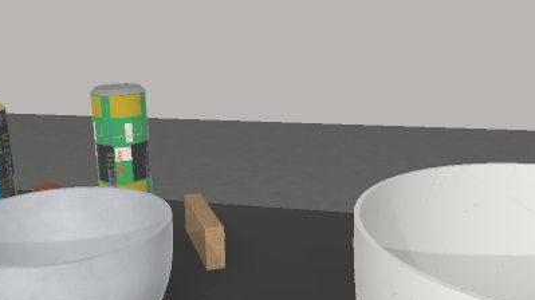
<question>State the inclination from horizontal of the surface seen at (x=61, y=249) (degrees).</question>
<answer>73 deg</answer>
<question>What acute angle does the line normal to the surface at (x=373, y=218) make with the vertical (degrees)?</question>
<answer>88 deg</answer>
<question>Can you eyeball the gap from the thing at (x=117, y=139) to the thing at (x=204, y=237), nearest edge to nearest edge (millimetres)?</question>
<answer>56 mm</answer>
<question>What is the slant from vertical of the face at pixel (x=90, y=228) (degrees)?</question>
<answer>9 deg</answer>
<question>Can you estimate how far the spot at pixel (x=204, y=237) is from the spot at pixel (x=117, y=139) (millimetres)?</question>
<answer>154 mm</answer>
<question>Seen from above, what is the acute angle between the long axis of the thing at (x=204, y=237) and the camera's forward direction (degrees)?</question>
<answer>18 deg</answer>
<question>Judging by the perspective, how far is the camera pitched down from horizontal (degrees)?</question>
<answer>14 deg</answer>
